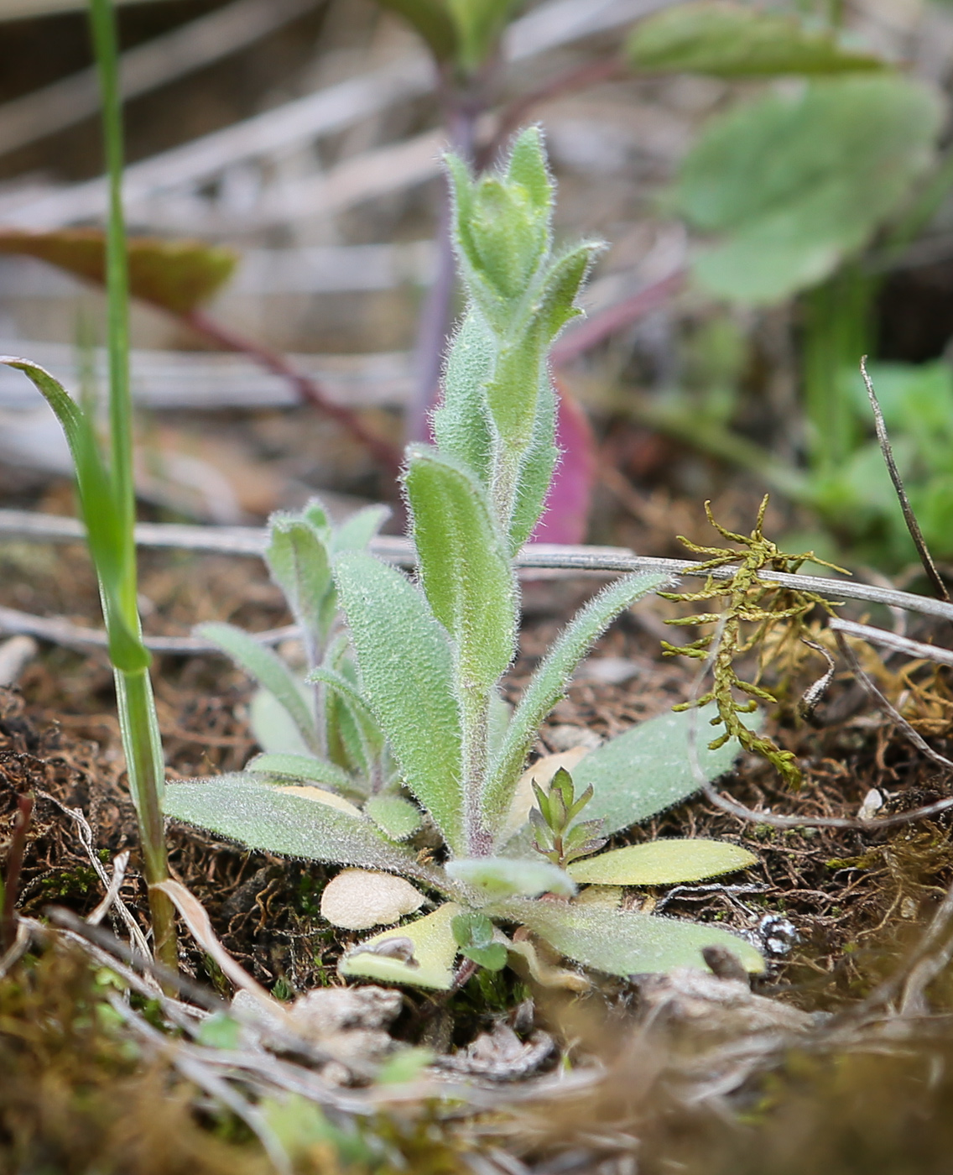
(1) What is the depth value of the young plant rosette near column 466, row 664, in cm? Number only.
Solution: 11.8
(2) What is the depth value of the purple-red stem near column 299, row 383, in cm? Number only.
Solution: 19.5
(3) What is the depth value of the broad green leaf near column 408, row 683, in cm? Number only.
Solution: 12.3
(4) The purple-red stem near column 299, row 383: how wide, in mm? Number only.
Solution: 2
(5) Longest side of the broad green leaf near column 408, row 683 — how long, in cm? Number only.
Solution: 2.5
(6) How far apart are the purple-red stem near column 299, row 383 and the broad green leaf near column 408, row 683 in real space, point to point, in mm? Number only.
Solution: 81
